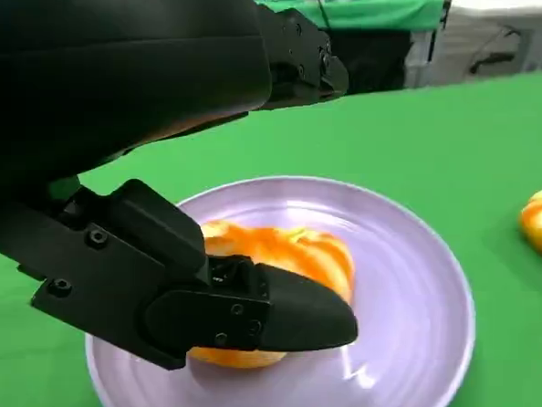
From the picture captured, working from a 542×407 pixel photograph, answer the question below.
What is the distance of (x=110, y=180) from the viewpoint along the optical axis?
35.6 centimetres

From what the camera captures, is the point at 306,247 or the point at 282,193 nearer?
the point at 306,247

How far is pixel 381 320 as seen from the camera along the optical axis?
0.637 ft

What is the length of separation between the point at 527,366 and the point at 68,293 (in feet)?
0.657

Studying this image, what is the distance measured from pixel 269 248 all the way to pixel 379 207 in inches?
3.64

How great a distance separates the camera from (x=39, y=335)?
0.206 metres

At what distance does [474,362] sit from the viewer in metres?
0.174

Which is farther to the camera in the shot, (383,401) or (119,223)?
(383,401)

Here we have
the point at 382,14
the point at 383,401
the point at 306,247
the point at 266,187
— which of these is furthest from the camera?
the point at 382,14

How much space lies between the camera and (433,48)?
30.59 inches

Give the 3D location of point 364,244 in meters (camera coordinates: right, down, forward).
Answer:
(0.063, 0.027, 0.240)

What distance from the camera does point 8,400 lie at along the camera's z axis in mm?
176

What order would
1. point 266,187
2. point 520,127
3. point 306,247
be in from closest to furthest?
point 306,247
point 266,187
point 520,127

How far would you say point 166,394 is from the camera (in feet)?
0.555

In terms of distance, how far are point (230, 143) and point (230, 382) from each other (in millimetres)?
282

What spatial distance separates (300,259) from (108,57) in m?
0.148

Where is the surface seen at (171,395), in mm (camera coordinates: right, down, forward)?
(-46, 90, 169)

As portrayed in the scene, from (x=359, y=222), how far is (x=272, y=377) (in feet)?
0.400

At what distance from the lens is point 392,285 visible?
21.2cm

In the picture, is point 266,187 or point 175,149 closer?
point 266,187

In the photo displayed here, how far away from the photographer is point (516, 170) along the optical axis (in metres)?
0.319

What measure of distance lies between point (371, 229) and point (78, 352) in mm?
190

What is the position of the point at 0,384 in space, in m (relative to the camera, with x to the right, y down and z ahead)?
(-0.136, 0.092, 0.183)
